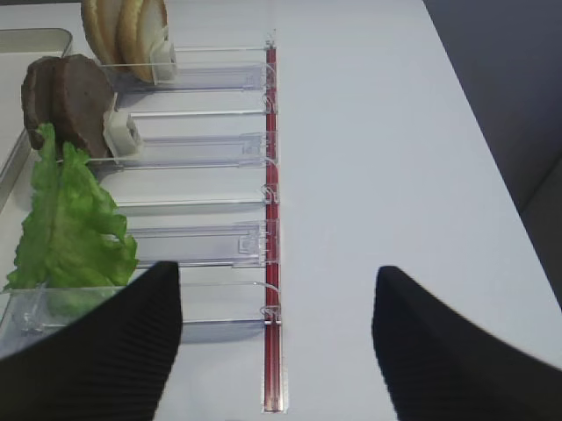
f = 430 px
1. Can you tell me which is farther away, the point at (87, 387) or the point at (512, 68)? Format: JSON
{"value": "point at (512, 68)"}
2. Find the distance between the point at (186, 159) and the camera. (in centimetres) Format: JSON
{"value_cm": 39.9}
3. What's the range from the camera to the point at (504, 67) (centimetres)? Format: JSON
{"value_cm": 68.7}
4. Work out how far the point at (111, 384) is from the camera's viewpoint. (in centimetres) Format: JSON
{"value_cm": 7.5}
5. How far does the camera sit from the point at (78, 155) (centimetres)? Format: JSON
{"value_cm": 26.5}
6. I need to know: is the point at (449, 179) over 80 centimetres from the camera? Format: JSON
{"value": false}
